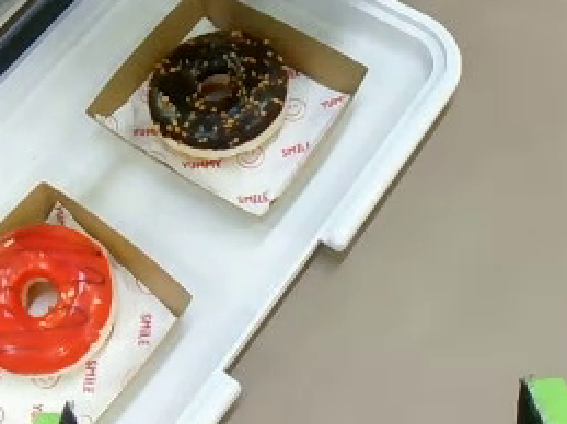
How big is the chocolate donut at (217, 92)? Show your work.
Physical size ≈ 9.0 cm
Opposite edges: (149, 93), (285, 93)
Size in the image = 285 - 149 = 136 px
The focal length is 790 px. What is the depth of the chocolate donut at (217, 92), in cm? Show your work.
Depth = focal length × physical size / size in the image = 790 × 9.0 / 136 = 52.3 cm
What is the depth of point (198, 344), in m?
0.460
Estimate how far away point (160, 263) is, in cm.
49.0
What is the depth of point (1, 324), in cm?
43.8
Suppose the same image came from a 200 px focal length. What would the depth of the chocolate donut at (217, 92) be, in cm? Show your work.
Depth = focal length × physical size / size in the image = 200 × 9.0 / 136 = 13.2 cm
